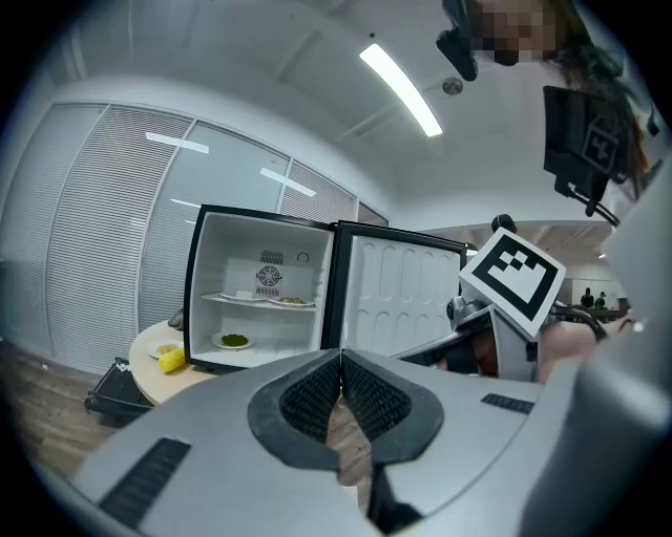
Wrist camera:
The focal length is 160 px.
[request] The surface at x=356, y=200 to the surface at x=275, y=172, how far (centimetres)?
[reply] About 125.4 centimetres.
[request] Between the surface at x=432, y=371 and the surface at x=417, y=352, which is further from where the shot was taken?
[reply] I'd go with the surface at x=417, y=352.
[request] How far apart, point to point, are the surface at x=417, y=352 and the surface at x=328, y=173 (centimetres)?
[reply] 233.8 centimetres
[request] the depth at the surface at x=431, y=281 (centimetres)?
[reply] Somewhere near 41.7 centimetres.
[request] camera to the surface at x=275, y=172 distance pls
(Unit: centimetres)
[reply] Maybe 151.8 centimetres.
